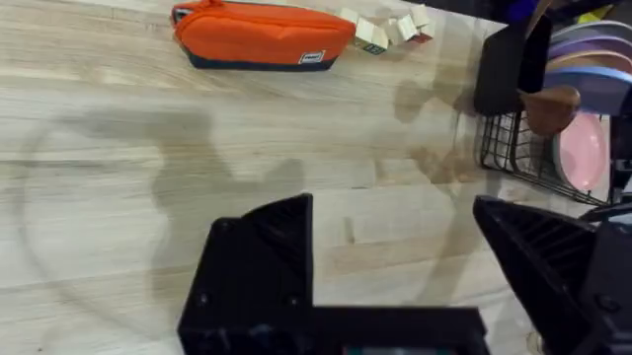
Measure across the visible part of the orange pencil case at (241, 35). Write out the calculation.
Physical span ≈ 22.7 cm
Edge pixels: (174, 33), (353, 39)
Apparent span = √((353 − 174)² + (39 − 33)²) = 179 px
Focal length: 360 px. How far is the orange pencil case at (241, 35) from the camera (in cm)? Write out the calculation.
Depth = focal length × physical span ÷ apparent span = 360 × 22.7 ÷ 179 = 45.7 cm
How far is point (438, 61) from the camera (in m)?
0.655
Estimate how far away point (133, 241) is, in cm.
44.4
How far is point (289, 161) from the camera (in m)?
0.532
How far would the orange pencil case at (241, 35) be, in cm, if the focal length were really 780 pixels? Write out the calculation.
Depth = focal length × physical span ÷ apparent span = 780 × 22.7 ÷ 179 = 98.9 cm
